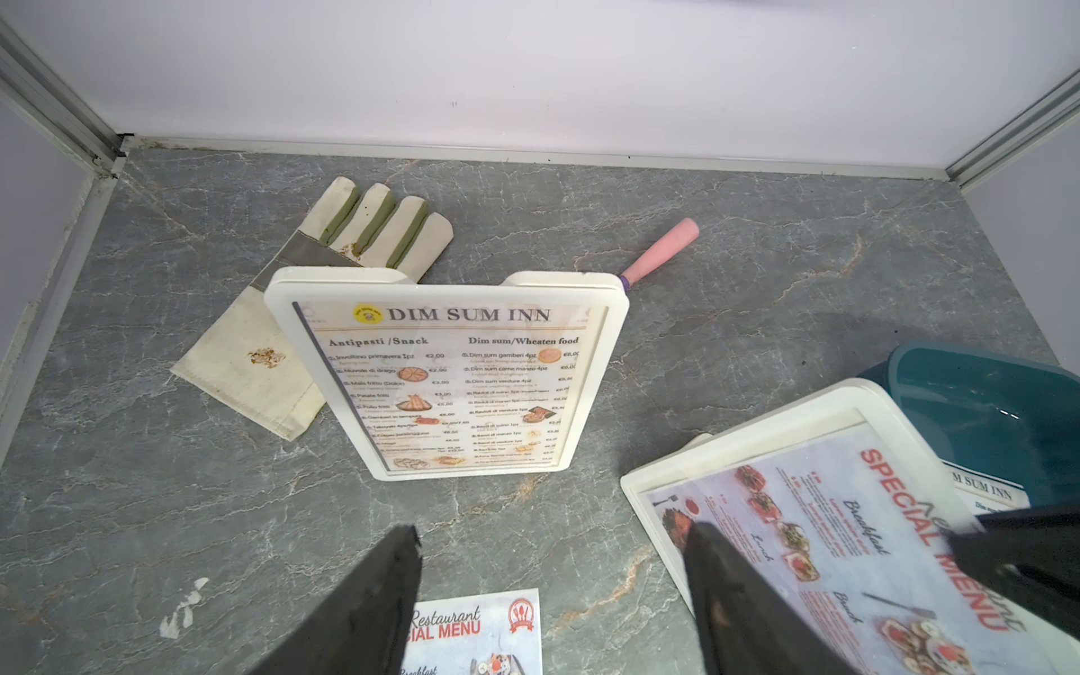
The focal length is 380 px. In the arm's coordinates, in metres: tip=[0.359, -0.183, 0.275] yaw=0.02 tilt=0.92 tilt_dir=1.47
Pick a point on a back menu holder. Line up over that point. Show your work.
Back menu holder: at (449, 472)
Spot straight below the gripper: (499, 529)
Error right in the picture ≈ -0.045 m
Error up in the picture ≈ 0.043 m
Picture right, in the arm's axes = (cos(yaw), sin(yaw)) = (cos(0.02), sin(0.02)) = (1.000, 0.020)
Picture up, in the arm's axes = (-sin(yaw), cos(yaw)) = (-0.020, 1.000)
Move = error right × picture right + error up × picture up = -0.045 × (1.000, 0.020) + 0.043 × (-0.020, 1.000) = (-0.046, 0.042) m
New position = tip + move = (0.359, -0.183) + (-0.046, 0.042) = (0.313, -0.141) m
Distance to move = √((-0.046)² + 0.042²) = 0.062 m
Lined up to begin with (within 0.02 m)? 0.062 ≥ 0.02, so no
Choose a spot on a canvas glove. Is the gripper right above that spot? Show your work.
Canvas glove: at (266, 356)
Spot straight below the gripper: (499, 529)
Error right in the picture ≈ -0.222 m
Error up in the picture ≈ 0.137 m
Picture right, in the arm's axes = (cos(yaw), sin(yaw)) = (cos(0.02), sin(0.02)) = (1.000, 0.020)
Picture up, in the arm's axes = (-sin(yaw), cos(yaw)) = (-0.020, 1.000)
Move = error right × picture right + error up × picture up = -0.222 × (1.000, 0.020) + 0.137 × (-0.020, 1.000) = (-0.225, 0.133) m
New position = tip + move = (0.359, -0.183) + (-0.225, 0.133) = (0.134, -0.050) m
Distance to move = √((-0.225)² + 0.133²) = 0.261 m
Lined up (within 0.02 m)? 0.261 ≥ 0.02, so no
